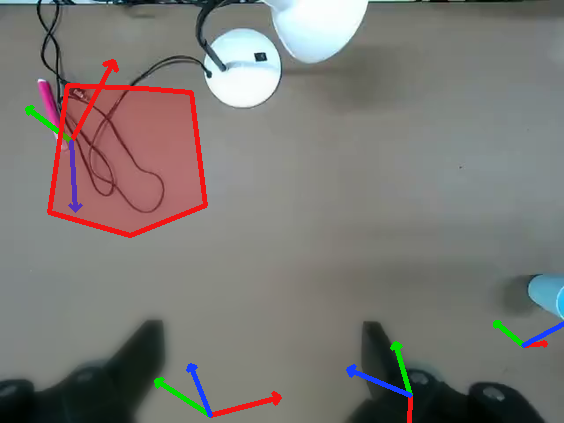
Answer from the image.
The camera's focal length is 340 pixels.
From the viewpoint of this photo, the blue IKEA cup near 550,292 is 58.2 cm away.
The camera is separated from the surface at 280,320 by 65.4 cm.
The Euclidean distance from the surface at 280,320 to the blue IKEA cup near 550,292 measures 47.4 cm.
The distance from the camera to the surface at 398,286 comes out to 64.5 cm.
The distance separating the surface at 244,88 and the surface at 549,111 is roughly 56.0 cm.
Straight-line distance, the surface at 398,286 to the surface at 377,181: 20.4 cm.
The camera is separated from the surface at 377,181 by 63.6 cm.
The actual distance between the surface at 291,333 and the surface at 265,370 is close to 8.9 cm.
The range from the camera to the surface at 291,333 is 65.5 cm.
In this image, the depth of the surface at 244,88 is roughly 62.1 cm.
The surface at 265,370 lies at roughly 66.0 cm from the camera.
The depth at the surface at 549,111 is 62.2 cm.
